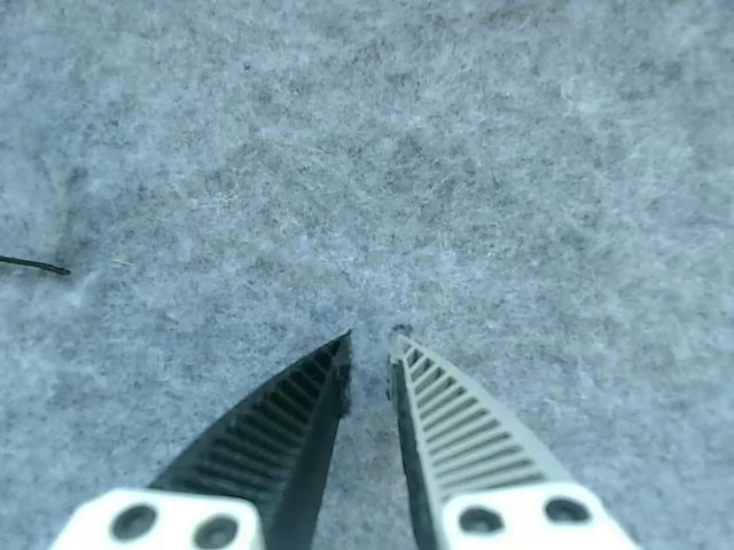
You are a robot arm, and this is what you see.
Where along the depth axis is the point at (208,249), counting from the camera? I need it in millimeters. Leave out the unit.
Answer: 140
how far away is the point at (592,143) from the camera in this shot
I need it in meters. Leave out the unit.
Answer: 0.130
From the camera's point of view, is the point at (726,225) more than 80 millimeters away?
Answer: Yes.
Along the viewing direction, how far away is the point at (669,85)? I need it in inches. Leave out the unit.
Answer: 5.1
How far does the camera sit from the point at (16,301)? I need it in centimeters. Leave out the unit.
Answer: 14.6
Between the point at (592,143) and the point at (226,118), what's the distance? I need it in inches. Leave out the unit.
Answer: 3.8
